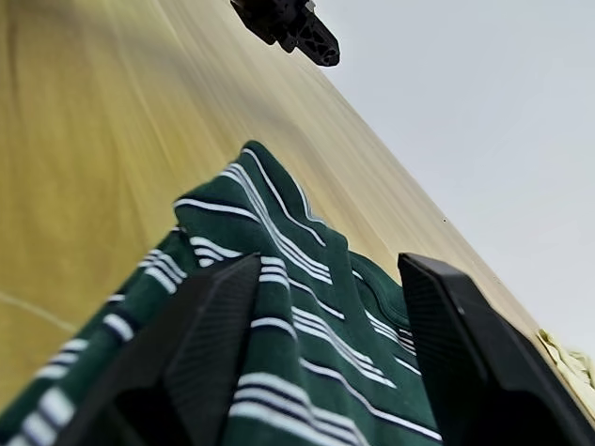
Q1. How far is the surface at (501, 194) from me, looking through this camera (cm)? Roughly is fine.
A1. Estimated at 57 cm.

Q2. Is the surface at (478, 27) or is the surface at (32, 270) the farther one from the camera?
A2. Farther: the surface at (478, 27)

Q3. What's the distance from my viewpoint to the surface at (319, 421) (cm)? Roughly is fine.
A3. Approximately 11 cm.

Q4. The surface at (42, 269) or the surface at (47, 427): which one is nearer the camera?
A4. The surface at (47, 427).

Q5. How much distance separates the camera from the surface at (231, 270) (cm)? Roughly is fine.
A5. Approximately 8 cm.

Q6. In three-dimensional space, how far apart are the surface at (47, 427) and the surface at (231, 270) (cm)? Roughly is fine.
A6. Just about 7 cm.

